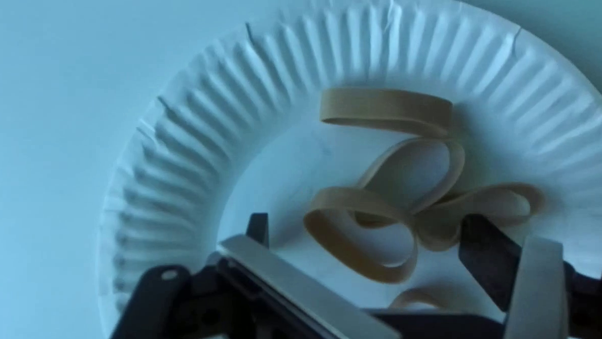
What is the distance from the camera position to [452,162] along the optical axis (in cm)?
16.4

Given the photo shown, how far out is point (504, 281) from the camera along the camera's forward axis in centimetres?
13.1

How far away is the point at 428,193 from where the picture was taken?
0.165 meters

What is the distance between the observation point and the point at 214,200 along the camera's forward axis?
0.546ft

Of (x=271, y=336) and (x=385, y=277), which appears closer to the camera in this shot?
(x=271, y=336)

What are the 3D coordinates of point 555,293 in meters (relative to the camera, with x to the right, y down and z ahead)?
(0.064, 0.031, 0.095)

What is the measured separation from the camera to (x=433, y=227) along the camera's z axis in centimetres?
16.7

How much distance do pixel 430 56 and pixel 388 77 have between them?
1.9cm

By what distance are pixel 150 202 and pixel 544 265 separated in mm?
147

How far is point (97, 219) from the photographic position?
168 millimetres

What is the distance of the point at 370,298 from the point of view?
169mm

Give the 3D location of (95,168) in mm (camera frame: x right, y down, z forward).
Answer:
(-92, -1, 166)

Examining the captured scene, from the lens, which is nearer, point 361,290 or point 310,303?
point 310,303

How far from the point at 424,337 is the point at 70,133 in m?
0.164

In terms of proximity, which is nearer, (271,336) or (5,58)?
(271,336)

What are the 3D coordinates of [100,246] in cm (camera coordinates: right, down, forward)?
(-8.8, 3.4, 16.1)

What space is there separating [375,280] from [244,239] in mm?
70

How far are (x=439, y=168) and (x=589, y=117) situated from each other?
62 mm

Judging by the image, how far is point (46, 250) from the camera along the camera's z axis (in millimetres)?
169

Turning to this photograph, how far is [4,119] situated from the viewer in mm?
166

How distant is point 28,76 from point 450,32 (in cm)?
18.5
